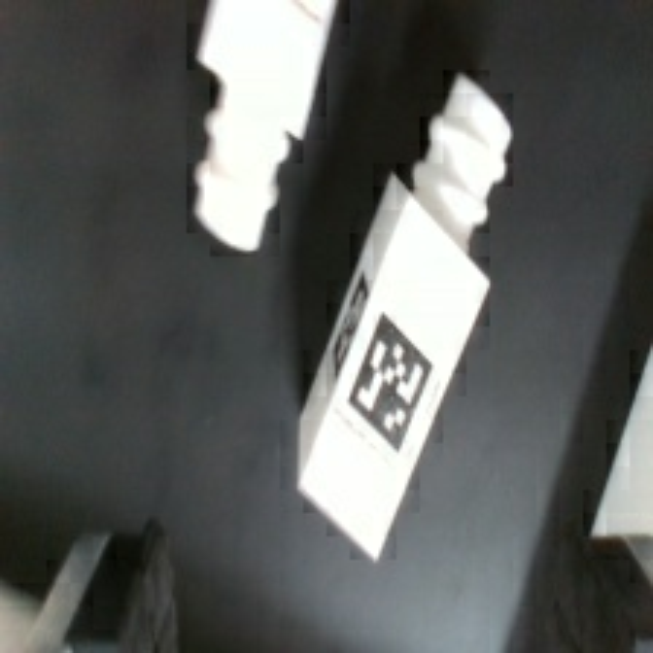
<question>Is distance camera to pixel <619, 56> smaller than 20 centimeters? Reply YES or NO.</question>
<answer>YES</answer>
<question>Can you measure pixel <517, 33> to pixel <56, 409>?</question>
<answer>18.2 centimeters</answer>
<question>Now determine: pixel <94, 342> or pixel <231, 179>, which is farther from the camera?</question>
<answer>Pixel <94, 342></answer>
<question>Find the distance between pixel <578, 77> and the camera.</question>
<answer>16.1 centimeters</answer>
